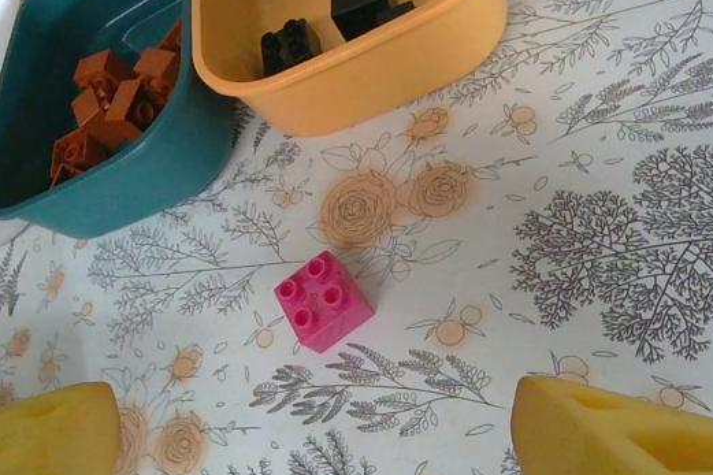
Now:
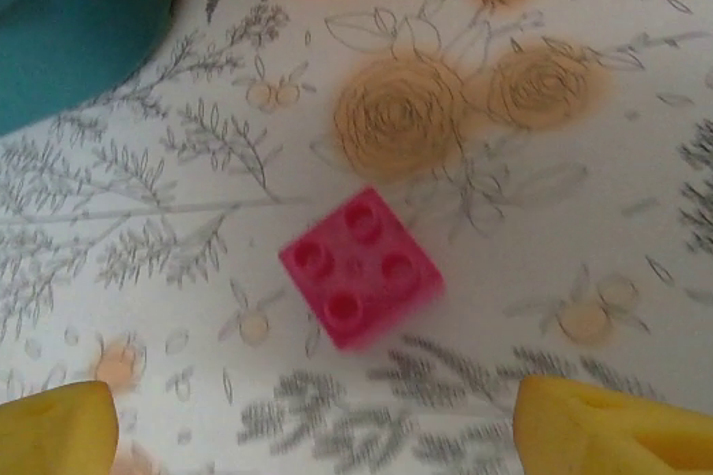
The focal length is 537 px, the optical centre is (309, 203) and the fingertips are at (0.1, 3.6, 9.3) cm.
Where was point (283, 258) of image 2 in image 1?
[276, 291]
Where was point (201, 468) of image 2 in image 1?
[228, 422]
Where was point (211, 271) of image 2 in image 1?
[243, 304]
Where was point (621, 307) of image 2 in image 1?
[472, 323]
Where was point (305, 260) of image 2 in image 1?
[286, 293]
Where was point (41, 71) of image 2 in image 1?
[154, 187]
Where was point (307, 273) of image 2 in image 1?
[286, 300]
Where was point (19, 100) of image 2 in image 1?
[142, 202]
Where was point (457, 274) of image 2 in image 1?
[381, 305]
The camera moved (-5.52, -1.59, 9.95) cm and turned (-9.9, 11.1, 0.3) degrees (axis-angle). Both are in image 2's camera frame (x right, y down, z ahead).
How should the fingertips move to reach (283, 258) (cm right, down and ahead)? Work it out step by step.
Match in image 1: (276, 291)
Lens distortion: small
Without the rotation = (276, 291) rotated by (9.9, -11.1, -0.3) degrees = (170, 199)
Shift in x = 170 - 283 = -113 px
Pixels from centre = 170 - 309 = -139 px
Depth = (focal length * move right - pixels from centre * move ahead) / shift = (537 * (-5.52) - (-139) * 9.95) / (-113) = (-2964.24 - (-1383.05)) / (-113) = -1581.19 / (-113) = 14.0 cm
Right of the camera = (x - centre x) * depth / focal length = (283 - 309) * 14.0 / 537 = -0.7 cm
Down from the camera = (y - centre y) * depth / focal length = (258 - 203) * 14.0 / 537 = 1.4 cm
Offset = (right, down, depth) - fingertips = (-0.7, 1.4, 14.0) - (0.1, 3.6, 9.3) = (-0.8, -2.2, 4.7) cm
Would closing now pinch that exact spot? no
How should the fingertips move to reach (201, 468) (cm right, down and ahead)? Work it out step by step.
Match in image 1: (228, 422)
Lens distortion: small
Without the rotation = (228, 422) rotated by (9.9, -11.1, -0.3) degrees = (125, 328)
Shift in y = 328 - 468 = -140 px
Pixels from centre = 328 - 203 = 125 px
Depth = (focal length * move down - pixels from centre * move ahead) / shift = (537 * (-1.59) - 125 * 9.95) / (-140) = (-853.83 - 1243.75) / (-140) = -2097.58 / (-140) = 15.0 cm
Right of the camera = (x - centre x) * depth / focal length = (201 - 309) * 15.0 / 537 = -3.0 cm
Down from the camera = (y - centre y) * depth / focal length = (468 - 203) * 15.0 / 537 = 7.4 cm
Offset = (right, down, depth) - fingertips = (-3.0, 7.4, 15.0) - (0.1, 3.6, 9.3) = (-3.1, 3.8, 5.7) cm
Would closing now pinch that exact spot? no
